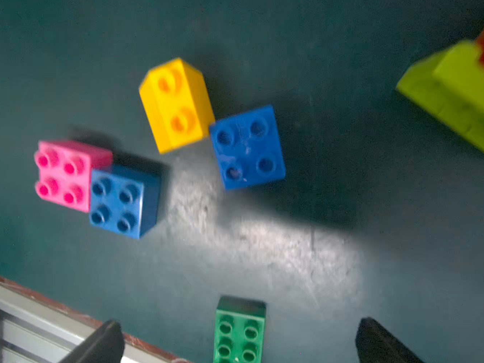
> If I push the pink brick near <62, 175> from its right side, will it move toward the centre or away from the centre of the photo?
Away from the centre.
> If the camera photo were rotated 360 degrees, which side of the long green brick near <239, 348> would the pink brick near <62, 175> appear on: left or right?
Left.
